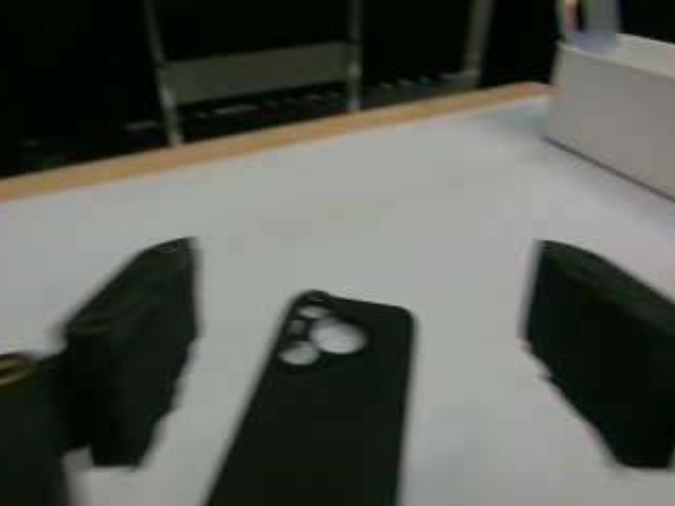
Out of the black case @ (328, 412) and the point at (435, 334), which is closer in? The black case @ (328, 412).
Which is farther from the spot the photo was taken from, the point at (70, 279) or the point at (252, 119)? The point at (252, 119).
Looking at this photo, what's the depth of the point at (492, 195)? 400mm.
